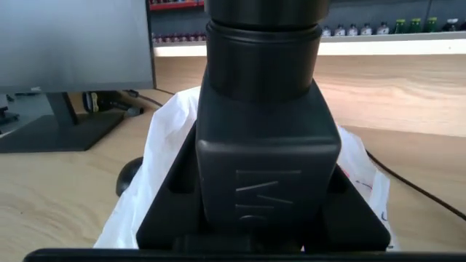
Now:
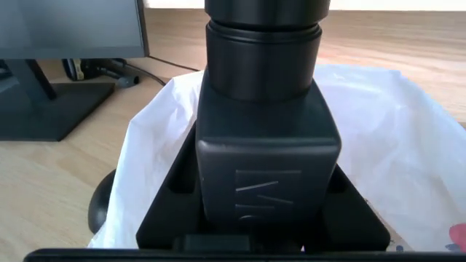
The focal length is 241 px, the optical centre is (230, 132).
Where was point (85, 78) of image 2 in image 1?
[99, 110]
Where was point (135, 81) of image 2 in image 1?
[140, 112]
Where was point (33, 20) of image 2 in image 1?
[76, 65]
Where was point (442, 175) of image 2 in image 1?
hidden
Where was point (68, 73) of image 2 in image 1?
[86, 106]
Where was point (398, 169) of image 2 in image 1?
hidden
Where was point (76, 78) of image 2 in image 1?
[92, 110]
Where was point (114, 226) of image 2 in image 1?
[147, 162]
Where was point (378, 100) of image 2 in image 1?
hidden
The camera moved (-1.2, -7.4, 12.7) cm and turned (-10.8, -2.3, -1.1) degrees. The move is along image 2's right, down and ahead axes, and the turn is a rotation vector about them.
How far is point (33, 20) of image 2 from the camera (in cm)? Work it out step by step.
In image 1: (76, 65)
Lens distortion: small
Corrected for the turn = (76, 65) rotated by (10.8, 2.3, 1.1) degrees = (80, 12)
Shift in x = 80 - 33 = 47 px
Pixels from centre = 80 - 230 = -150 px
Depth = (focal length · move right - pixels from centre · move ahead) / shift = (241 · (-1.2) - (-150) · 12.7) / 47 = (-289.2 - (-1905)) / 47 = 1615.8 / 47 = 34.4 cm
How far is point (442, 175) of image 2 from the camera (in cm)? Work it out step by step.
In image 1: hidden, so can't triangulate
Depth ≈ 16.0 cm
